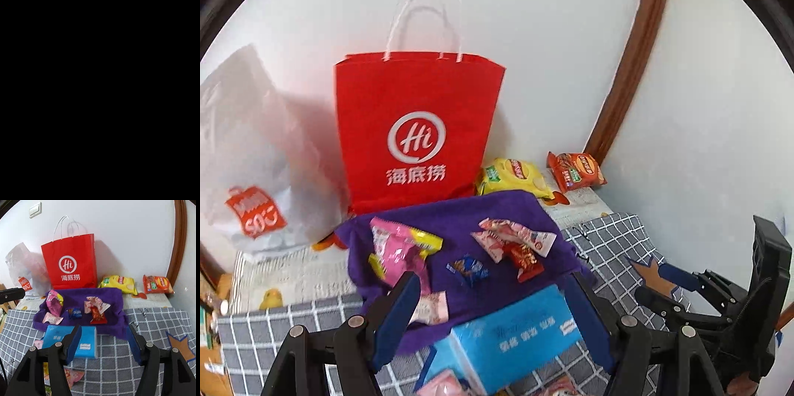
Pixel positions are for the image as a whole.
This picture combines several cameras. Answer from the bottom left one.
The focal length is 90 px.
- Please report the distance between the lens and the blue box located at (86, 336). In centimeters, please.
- 22.3 cm.
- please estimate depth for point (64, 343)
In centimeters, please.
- 7.3 cm.
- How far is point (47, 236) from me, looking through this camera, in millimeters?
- 364 mm.
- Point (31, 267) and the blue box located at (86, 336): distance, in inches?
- 15.8 in.
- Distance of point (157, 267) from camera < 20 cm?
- No.
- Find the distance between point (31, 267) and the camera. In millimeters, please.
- 344 mm.
